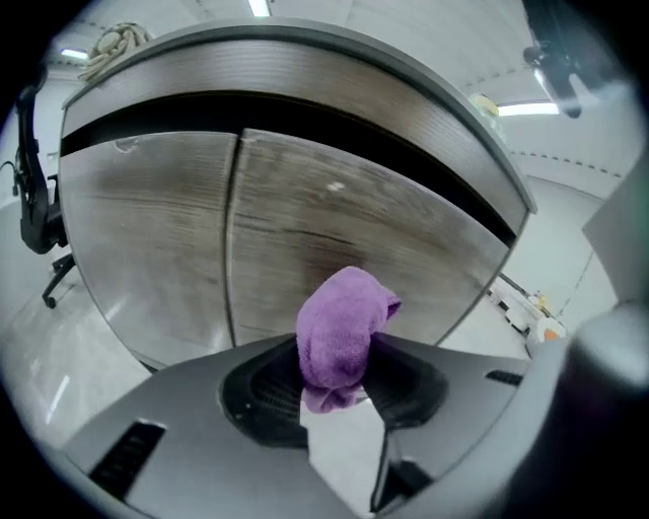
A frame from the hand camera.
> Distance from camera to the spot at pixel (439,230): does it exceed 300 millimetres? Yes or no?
No
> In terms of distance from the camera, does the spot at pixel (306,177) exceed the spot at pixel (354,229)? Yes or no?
No
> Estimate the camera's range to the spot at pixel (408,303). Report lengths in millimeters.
175
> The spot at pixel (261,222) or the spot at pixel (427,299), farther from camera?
spot at pixel (427,299)
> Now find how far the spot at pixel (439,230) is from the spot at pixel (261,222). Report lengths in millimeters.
161
